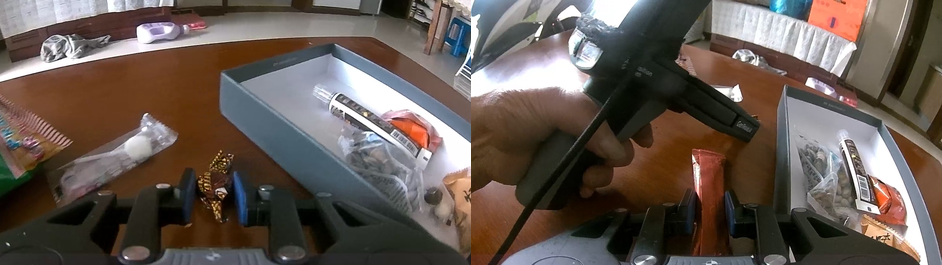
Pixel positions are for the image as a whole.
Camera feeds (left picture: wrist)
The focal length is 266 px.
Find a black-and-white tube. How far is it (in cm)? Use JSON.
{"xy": [373, 121], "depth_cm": 22.0}
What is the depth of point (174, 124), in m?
0.23
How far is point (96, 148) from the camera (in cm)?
20.2
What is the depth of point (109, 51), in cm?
160.9
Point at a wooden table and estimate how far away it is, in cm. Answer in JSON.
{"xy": [137, 96], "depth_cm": 26.8}
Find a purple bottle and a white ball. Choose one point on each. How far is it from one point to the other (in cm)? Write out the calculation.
Purple bottle: at (161, 32), depth ~ 169.3 cm
White ball: at (138, 146), depth ~ 20.1 cm
Difference in the image plane ~ 62.5 cm
Depth difference = 169.3 - 20.1 = 149.2 cm
Distance = sqrt(difference in the image plane**2 + depth difference**2) = sqrt(62.5**2 + 149.2**2) = 161.8 cm
